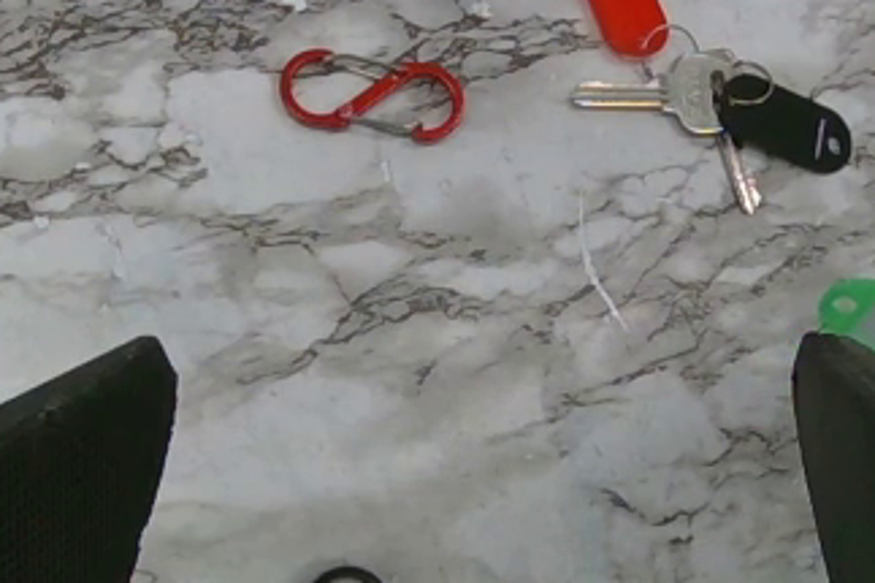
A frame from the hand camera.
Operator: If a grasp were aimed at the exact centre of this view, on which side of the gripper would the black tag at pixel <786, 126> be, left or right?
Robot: right
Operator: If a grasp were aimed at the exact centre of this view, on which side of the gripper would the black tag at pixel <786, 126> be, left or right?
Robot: right
